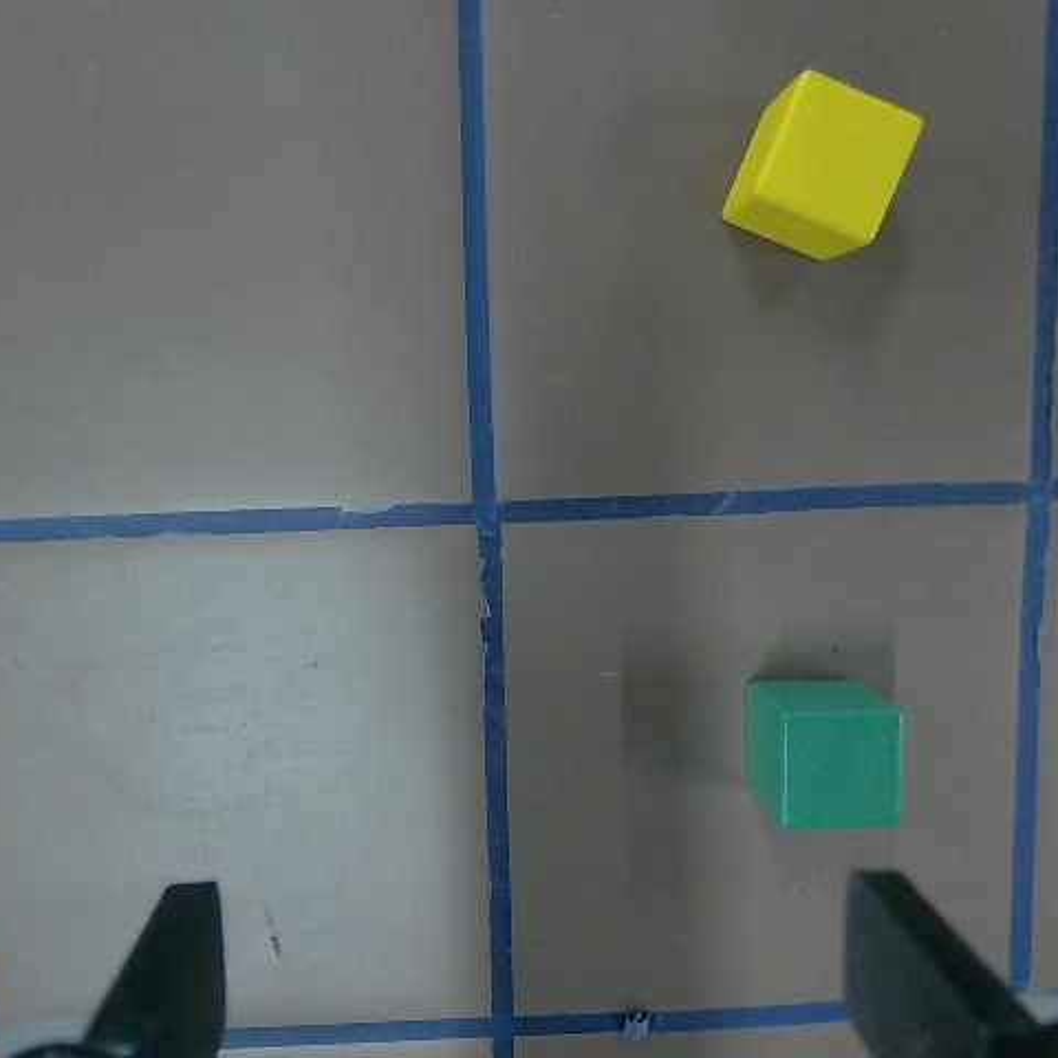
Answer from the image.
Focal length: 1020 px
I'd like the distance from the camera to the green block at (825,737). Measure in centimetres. 41.0 cm from the camera.
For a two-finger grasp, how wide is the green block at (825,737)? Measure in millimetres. 64 mm, roughly.
